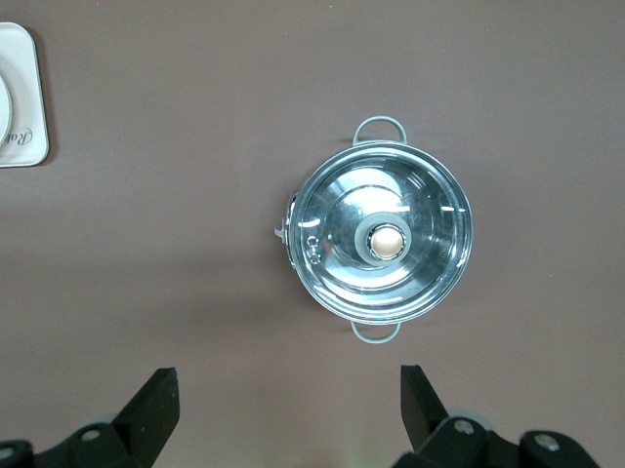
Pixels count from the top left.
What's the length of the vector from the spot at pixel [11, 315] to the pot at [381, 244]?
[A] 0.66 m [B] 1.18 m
[A]
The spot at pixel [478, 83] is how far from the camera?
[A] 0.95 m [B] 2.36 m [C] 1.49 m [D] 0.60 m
[D]
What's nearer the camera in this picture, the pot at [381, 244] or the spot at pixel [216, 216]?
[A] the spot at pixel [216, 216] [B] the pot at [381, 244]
[B]
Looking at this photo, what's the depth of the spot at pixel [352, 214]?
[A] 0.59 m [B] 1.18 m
[A]
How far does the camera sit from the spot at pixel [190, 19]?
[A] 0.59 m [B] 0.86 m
[A]
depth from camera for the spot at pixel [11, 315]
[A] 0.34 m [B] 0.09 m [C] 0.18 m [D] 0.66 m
[D]
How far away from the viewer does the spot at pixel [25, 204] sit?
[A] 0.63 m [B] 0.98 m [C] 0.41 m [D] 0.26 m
[A]
